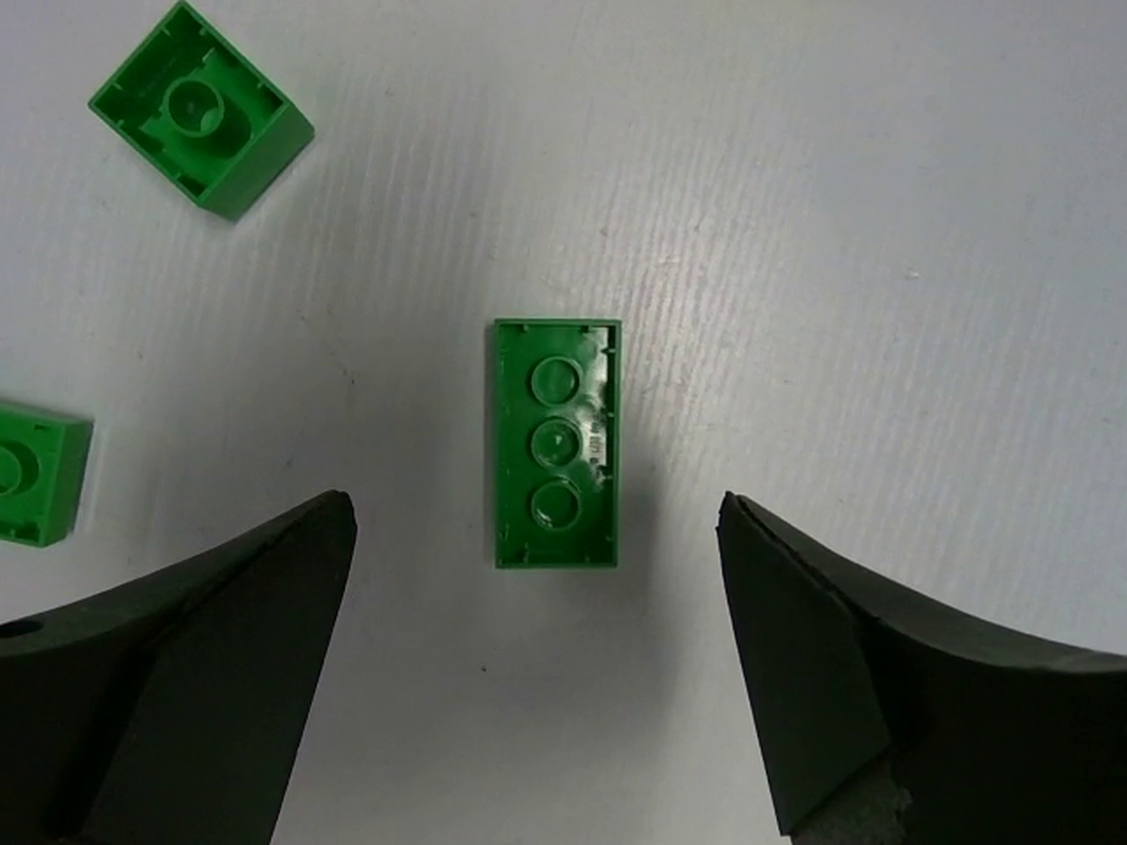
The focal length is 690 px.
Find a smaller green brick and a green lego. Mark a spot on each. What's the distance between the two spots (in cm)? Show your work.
Smaller green brick: at (44, 448), depth ≈ 17.0 cm
Green lego: at (194, 106), depth ≈ 15.7 cm
Offset across the image ≈ 9.1 cm
Depth offset = 17.0 − 15.7 = 1.3 cm
Distance = √(offset across the image² + depth offset²) = √(9.1² + 1.3²) = 9.2 cm
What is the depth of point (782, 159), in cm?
18.3
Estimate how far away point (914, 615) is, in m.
0.084
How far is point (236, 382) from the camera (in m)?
0.180
